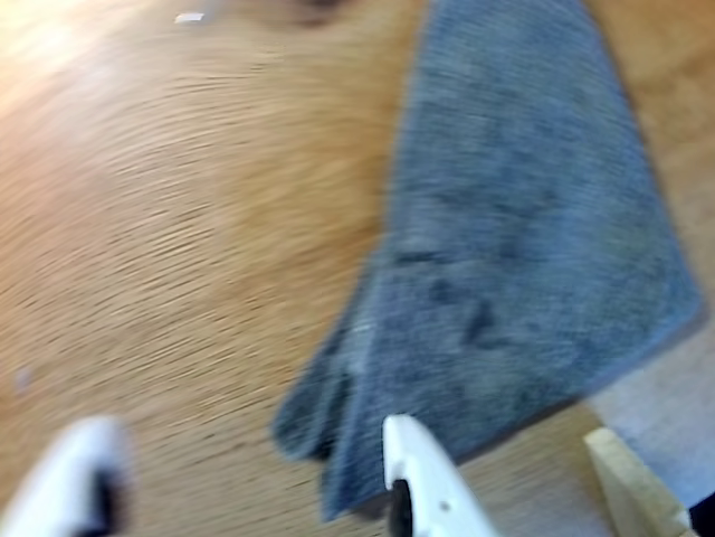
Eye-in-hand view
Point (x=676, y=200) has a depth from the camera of 16.8 cm.
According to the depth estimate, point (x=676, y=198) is 16.8 cm from the camera.
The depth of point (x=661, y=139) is 17.2 cm.
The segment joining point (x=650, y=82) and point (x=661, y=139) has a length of 2.7 cm.
